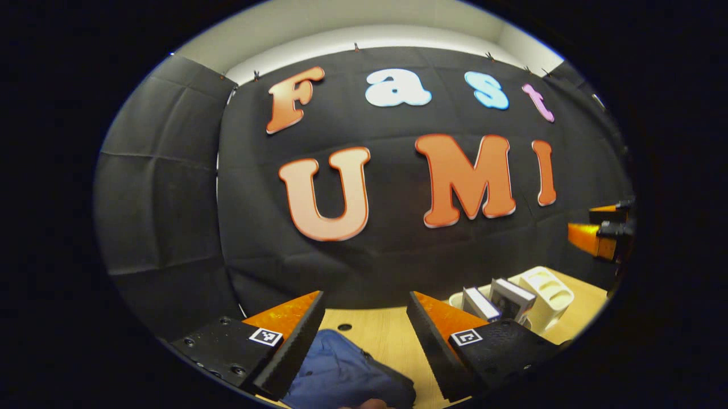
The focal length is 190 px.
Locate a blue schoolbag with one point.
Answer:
(341, 375)

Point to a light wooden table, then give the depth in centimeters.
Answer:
(387, 335), 50.8 centimeters

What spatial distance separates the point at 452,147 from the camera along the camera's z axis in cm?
51.5

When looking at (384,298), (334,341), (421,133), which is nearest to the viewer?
(334,341)

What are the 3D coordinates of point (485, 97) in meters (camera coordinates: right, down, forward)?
(0.504, -0.519, 0.473)

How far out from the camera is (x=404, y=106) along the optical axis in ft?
1.739

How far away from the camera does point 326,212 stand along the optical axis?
600 mm

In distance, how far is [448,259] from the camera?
23.31 inches

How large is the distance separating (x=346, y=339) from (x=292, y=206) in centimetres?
53.2

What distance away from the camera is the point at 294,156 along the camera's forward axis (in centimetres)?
58.1

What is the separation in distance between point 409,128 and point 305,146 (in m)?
0.357

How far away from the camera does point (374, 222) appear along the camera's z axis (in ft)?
1.919

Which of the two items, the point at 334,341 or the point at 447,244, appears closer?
the point at 334,341

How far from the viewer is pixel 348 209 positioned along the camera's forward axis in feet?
1.922

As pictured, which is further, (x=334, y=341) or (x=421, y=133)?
(x=421, y=133)

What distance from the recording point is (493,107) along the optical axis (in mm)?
475

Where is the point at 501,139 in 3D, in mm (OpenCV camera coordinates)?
(526, -302, 490)

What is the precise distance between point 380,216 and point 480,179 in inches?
14.86

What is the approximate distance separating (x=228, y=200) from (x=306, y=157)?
14.50 inches

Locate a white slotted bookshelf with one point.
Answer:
[546, 295]
